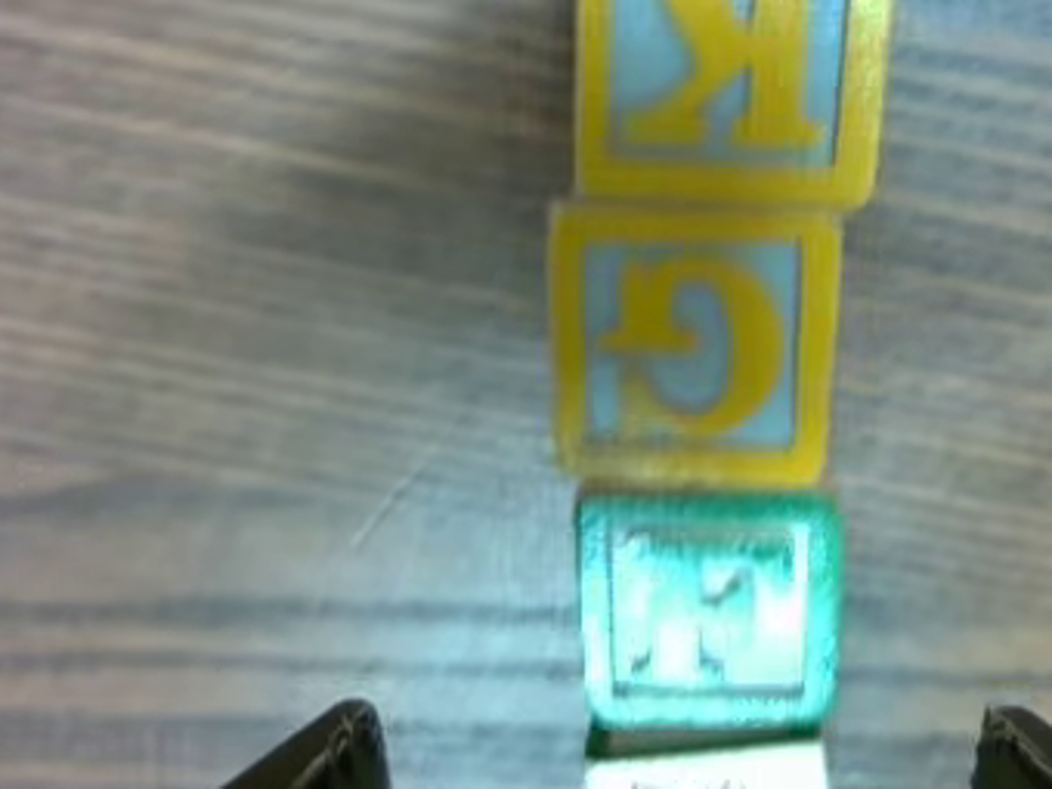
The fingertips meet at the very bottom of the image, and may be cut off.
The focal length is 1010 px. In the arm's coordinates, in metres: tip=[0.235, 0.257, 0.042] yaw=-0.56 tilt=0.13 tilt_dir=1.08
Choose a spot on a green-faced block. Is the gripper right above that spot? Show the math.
Green-faced block: pixel (707, 567)
Where the gripper would land: (676, 644)
Offset right in the picture: about 0.004 m
Offset up in the picture: about 0.009 m
Picture right, in the arm's axes = (cos(yaw), sin(yaw)) = (cos(-0.56), sin(-0.56)) = (0.847, -0.531)
Picture up, in the arm's axes = (-sin(yaw), cos(yaw)) = (0.531, 0.847)
Move = offset right * picture right + offset up * picture up = 0.004 * (0.847, -0.531) + 0.009 * (0.531, 0.847) = (0.008, 0.005) m
Goal = tip + move = (0.235, 0.257) + (0.008, 0.005) = (0.243, 0.262) m
Distance to move = sqrt(0.008^2 + 0.005^2) = 0.009 m
Lined up (within 0.02 m)? 0.009 < 0.02, so yes
